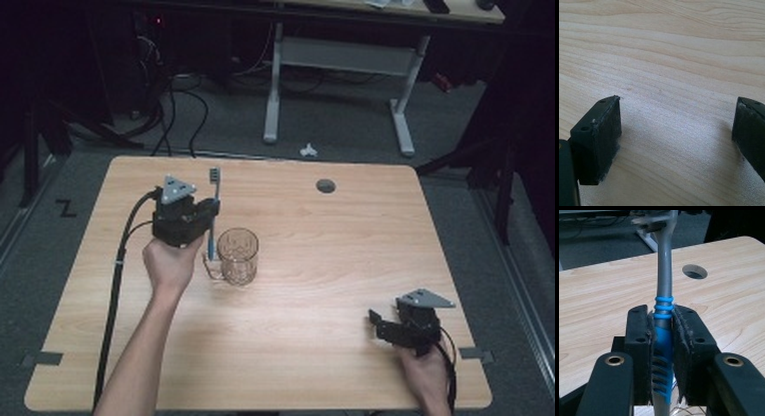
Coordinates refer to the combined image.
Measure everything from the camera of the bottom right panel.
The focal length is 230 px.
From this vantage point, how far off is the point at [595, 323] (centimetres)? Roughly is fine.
32 cm

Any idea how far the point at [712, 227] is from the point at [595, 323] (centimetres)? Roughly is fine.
128 cm

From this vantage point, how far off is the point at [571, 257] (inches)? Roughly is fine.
60 in

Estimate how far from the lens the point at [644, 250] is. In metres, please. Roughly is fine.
1.76 m

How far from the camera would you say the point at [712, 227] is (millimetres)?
1423 mm

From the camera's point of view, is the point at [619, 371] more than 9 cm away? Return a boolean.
false

